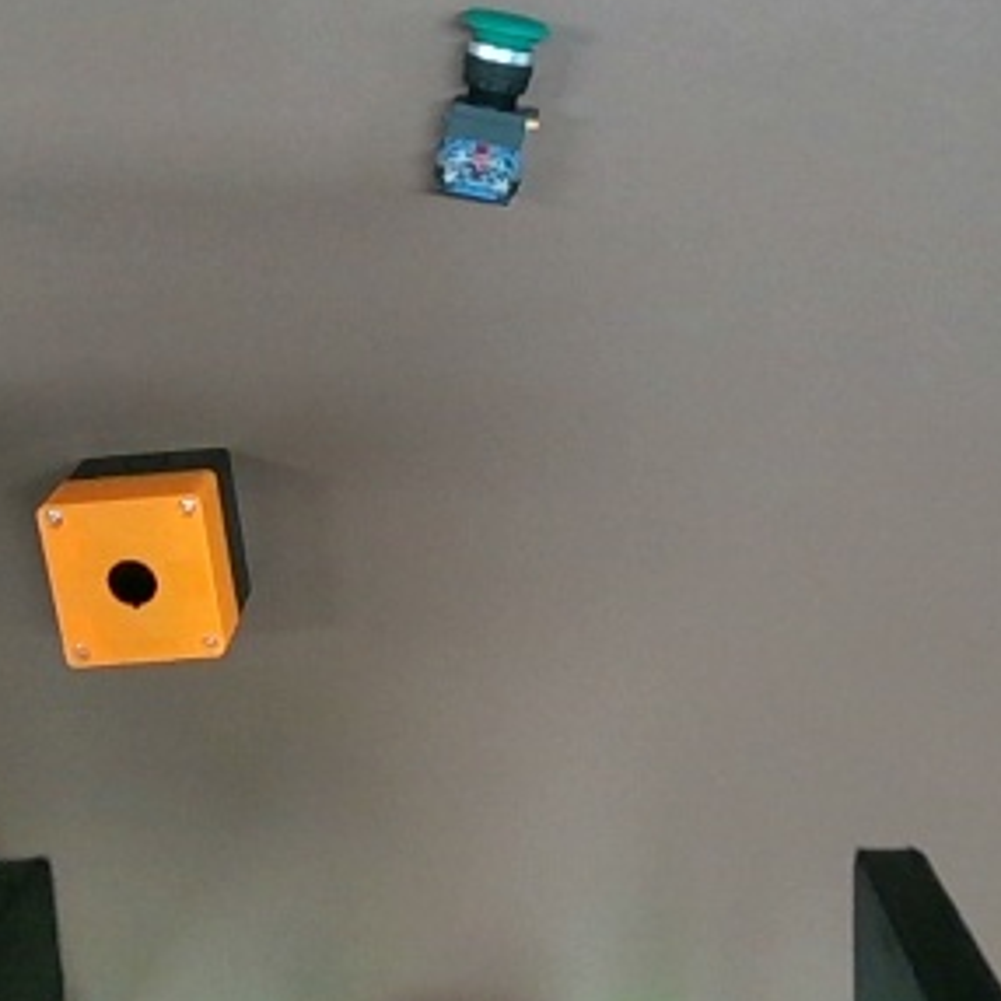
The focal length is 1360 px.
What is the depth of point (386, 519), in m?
0.653
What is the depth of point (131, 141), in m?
0.599
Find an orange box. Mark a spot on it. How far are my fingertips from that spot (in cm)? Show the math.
Where the fingertips would meet: pixel (457, 876), depth ≈ 16.4 cm
Orange box: pixel (138, 533), depth ≈ 58.6 cm
Ahead = object depth − fingertip depth = 58.6 − 16.4 = 42.2 cm
Right of the fingertips ≈ -16.6 cm
Down from the fingertips ≈ 0.5 cm
Distance = √(ahead² + right² + down²) = √(42.2² + (-16.6)² + 0.5²) = 45.4 cm
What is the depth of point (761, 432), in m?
0.642
